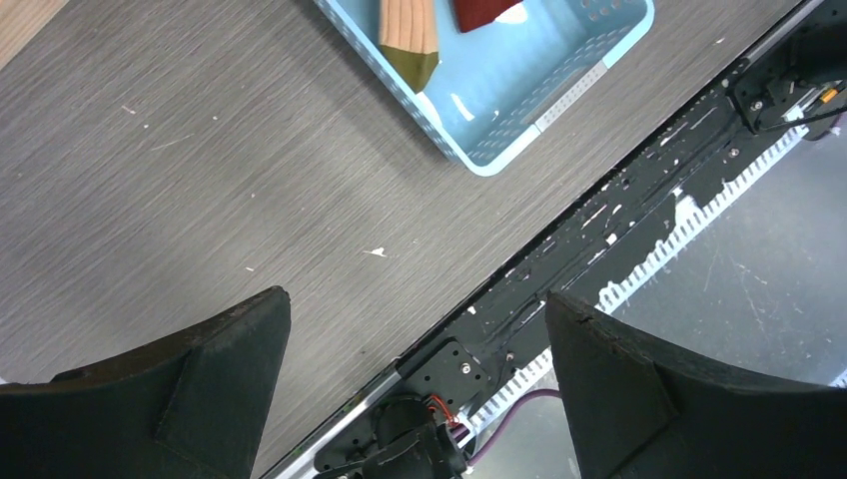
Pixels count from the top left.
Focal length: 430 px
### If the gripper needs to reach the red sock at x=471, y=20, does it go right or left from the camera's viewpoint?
right

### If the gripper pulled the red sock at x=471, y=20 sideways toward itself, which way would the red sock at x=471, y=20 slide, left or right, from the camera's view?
left

